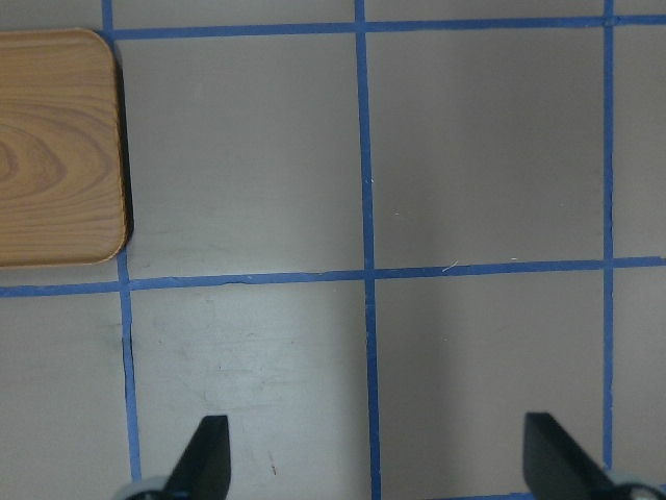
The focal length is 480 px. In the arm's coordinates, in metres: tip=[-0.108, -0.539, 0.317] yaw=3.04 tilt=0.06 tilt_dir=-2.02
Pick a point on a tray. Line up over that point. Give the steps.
Tray: pixel (52, 146)
Going straight down, the gripper lands at: (342, 293)
Gap right in the picture ≈ -0.277 m
Gap up in the picture ≈ 0.147 m
Picture right, in the arm's axes = (cos(yaw), sin(yaw)) = (cos(3.04), sin(3.04)) = (-0.995, 0.101)
Picture up, in the arm's axes = (-sin(yaw), cos(yaw)) = (-0.101, -0.995)
Move = gap right · picture right + gap up · picture up = -0.277 · (-0.995, 0.101) + 0.147 · (-0.101, -0.995) = (0.261, -0.174) m
Target = tip + move = (-0.108, -0.539) + (0.261, -0.174) = (0.153, -0.713) m
Distance to move = √(0.261² + (-0.174)²) = 0.314 m
Lined up already (within 0.02 m)? 0.314 ≥ 0.02, so no
